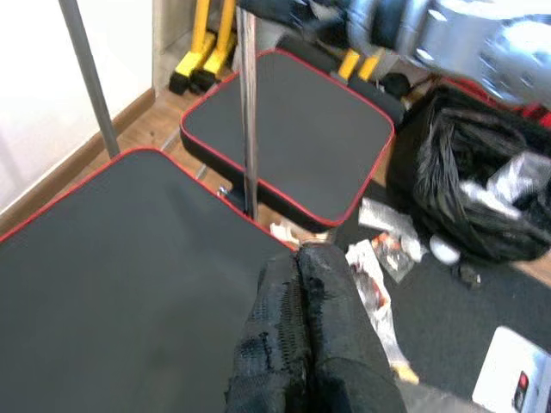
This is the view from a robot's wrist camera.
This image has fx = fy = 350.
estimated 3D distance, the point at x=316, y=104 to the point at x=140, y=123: 64.2 centimeters.
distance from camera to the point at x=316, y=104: 57.0 centimeters.
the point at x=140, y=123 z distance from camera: 100.7 centimeters.
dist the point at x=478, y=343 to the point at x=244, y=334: 105.9 centimeters.
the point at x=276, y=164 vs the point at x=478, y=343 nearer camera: The point at x=276, y=164.
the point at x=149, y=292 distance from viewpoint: 33.2 centimeters.
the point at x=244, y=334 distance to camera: 7.1 centimeters.
